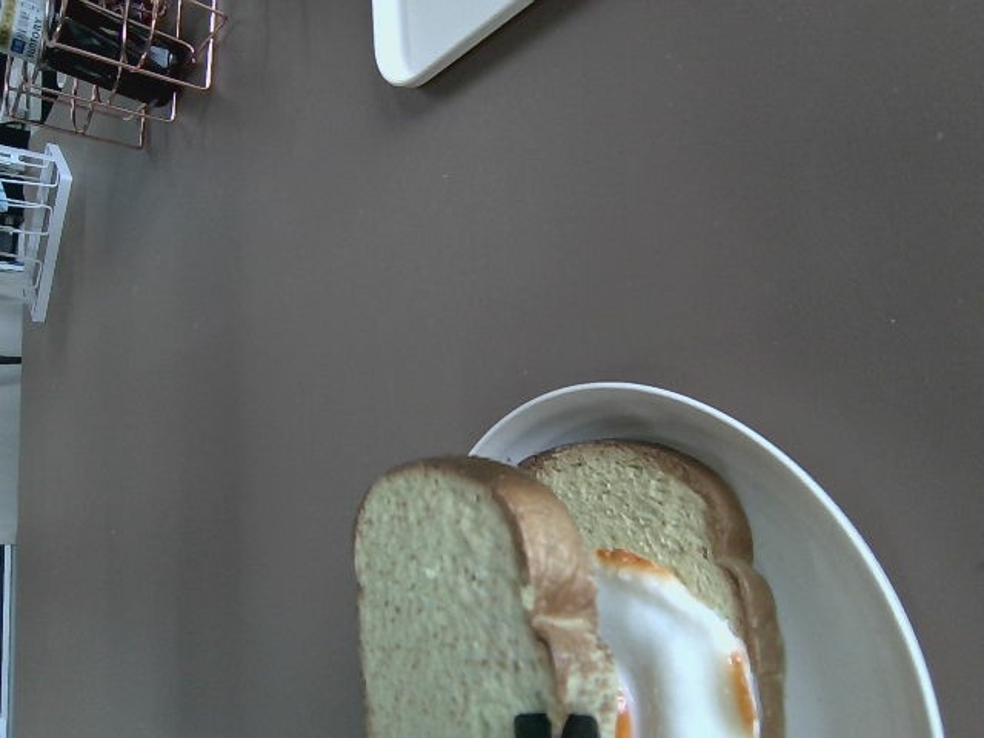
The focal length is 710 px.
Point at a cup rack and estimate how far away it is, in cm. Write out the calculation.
Pixel: (36, 180)
Opposite edges: (36, 152), (36, 320)
Span in the image = 320 - 152 = 168 px
Real span ≈ 24.8 cm
Depth = focal length · real span / span in the image = 710 · 24.8 / 168 = 104.8 cm
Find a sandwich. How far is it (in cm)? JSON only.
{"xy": [578, 588], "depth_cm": 13.5}
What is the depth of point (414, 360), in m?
0.367
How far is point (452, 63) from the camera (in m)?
0.355
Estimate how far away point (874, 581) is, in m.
0.175
